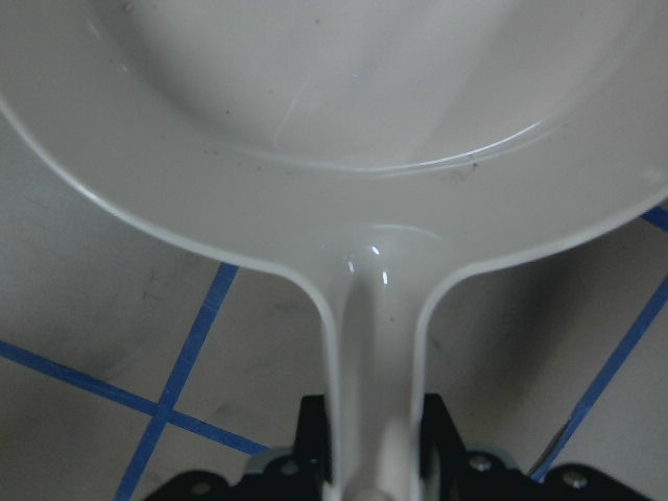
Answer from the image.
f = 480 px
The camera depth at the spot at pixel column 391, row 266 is 5.7 inches.
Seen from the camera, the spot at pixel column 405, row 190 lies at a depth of 6.4 inches.
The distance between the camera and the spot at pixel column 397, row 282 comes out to 5.6 inches.
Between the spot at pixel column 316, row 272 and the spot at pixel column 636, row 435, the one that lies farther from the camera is the spot at pixel column 636, row 435.
